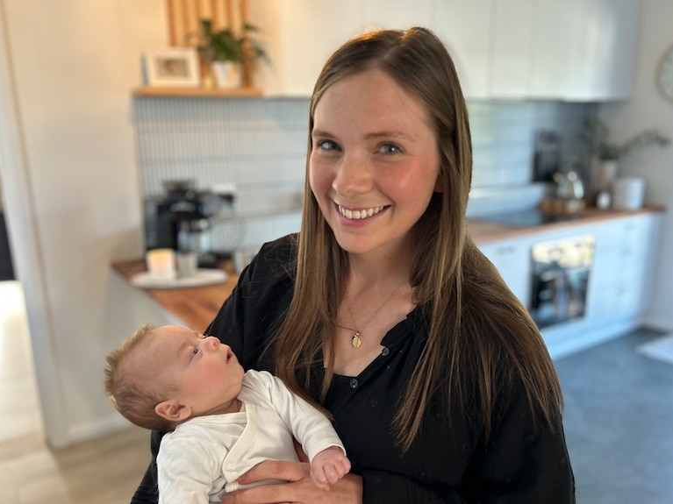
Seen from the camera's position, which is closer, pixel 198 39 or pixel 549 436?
pixel 549 436

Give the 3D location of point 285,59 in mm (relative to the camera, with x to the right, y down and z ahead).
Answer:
(-241, -913, 2482)

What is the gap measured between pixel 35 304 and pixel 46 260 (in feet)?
0.73

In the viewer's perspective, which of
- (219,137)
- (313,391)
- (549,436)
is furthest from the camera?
(219,137)

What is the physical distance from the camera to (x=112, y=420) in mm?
2778

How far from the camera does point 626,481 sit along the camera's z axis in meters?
2.42

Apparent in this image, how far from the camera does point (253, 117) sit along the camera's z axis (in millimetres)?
2860

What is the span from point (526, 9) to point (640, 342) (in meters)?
2.51

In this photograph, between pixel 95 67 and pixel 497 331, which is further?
pixel 95 67

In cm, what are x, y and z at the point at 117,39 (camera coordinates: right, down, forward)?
(-102, -99, 241)

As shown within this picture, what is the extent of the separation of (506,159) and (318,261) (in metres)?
3.32

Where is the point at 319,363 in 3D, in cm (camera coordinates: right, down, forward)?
(-3, 22, 104)

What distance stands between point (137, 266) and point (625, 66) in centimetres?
378

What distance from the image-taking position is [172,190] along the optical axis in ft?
8.20

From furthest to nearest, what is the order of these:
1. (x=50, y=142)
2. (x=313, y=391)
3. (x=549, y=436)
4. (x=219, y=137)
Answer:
(x=219, y=137)
(x=50, y=142)
(x=313, y=391)
(x=549, y=436)

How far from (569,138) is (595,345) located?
1.71m

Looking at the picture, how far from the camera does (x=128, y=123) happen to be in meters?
2.52

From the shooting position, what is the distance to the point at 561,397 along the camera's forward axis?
93 centimetres

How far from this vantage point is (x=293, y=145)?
9.89 ft

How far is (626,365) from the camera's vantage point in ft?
11.7

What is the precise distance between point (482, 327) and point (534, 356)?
0.10 m

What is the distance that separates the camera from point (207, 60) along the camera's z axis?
261 cm

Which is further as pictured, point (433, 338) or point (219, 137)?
point (219, 137)
